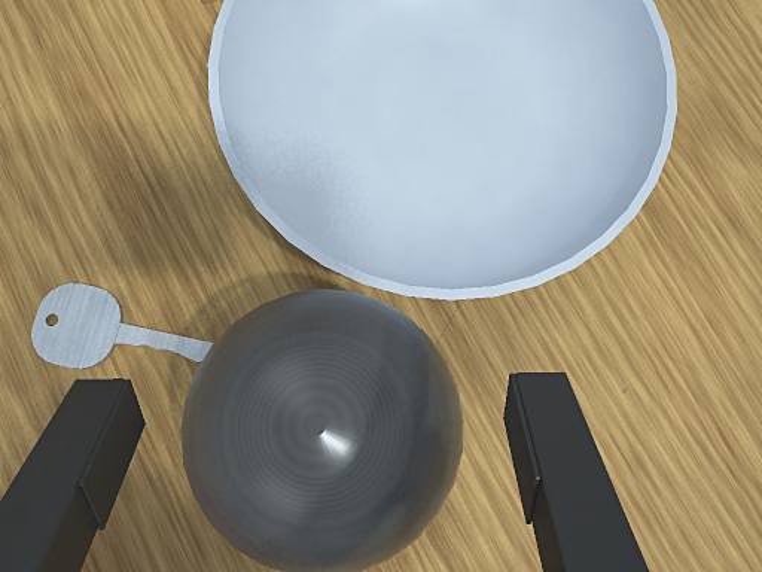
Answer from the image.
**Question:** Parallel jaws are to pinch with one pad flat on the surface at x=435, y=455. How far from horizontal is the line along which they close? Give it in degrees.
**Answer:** 40 degrees

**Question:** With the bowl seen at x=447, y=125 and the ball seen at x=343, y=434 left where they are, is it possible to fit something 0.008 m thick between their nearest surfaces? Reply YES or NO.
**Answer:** NO

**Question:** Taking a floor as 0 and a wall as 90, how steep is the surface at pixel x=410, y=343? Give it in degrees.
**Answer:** 52 degrees

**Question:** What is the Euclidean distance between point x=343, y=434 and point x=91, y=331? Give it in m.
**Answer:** 0.111 m

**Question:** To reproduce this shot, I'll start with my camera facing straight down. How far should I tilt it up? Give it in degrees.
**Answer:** 13 degrees

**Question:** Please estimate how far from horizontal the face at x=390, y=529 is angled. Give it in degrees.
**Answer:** 50 degrees

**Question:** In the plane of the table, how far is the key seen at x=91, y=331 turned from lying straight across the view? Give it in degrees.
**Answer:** 12 degrees

